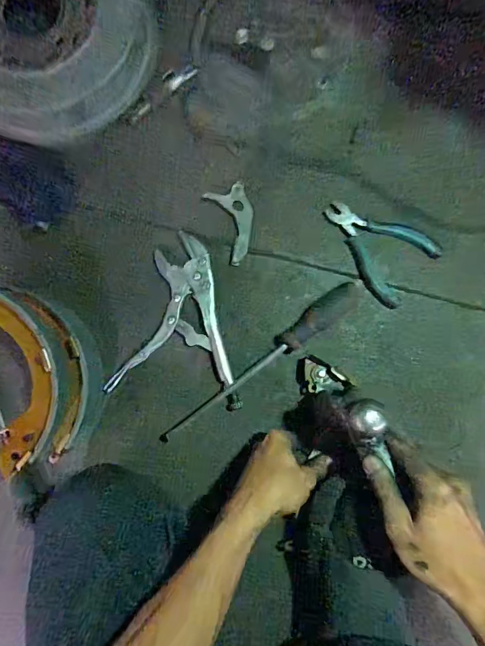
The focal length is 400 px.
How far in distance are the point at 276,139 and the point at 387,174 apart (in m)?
0.16

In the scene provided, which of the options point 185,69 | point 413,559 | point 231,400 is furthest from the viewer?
point 185,69

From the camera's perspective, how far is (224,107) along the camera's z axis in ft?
1.82

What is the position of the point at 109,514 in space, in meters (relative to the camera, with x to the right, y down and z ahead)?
(-0.139, 0.200, 0.419)

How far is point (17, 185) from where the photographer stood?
503 millimetres

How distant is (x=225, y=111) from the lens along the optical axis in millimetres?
554

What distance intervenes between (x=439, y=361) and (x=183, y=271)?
13.81 inches

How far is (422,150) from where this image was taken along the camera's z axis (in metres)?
0.53

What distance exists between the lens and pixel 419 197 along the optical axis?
0.53m

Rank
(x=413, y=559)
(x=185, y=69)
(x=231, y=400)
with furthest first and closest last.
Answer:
(x=185, y=69)
(x=231, y=400)
(x=413, y=559)

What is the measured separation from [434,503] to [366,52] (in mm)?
550

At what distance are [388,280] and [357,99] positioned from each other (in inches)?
9.85

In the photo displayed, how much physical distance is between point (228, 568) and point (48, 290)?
1.329 ft

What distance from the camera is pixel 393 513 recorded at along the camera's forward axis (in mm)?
354

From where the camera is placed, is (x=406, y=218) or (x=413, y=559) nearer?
(x=413, y=559)

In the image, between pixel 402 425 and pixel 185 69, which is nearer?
pixel 402 425

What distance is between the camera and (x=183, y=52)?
1.824ft

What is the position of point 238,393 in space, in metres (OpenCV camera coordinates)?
(-0.004, 0.089, 0.504)

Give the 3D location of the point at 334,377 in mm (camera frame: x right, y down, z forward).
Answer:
(109, 65, 478)

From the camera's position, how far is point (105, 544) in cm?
40.2

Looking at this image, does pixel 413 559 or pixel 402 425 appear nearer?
pixel 413 559

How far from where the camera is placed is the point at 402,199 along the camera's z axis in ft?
1.73

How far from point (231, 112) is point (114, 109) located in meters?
0.15
